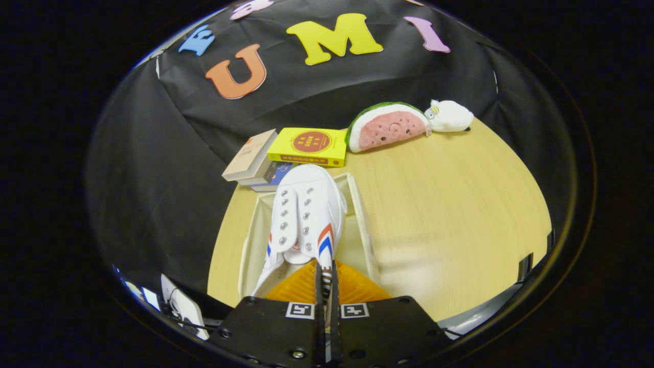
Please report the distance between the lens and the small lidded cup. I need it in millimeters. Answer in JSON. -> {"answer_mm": null}
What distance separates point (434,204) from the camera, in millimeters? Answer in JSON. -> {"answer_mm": 344}
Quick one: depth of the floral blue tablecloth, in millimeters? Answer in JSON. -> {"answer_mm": null}
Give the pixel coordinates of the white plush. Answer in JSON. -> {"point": [449, 116]}
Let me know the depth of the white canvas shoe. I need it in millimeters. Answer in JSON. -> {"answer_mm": 163}
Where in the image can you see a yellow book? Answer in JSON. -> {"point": [308, 145]}
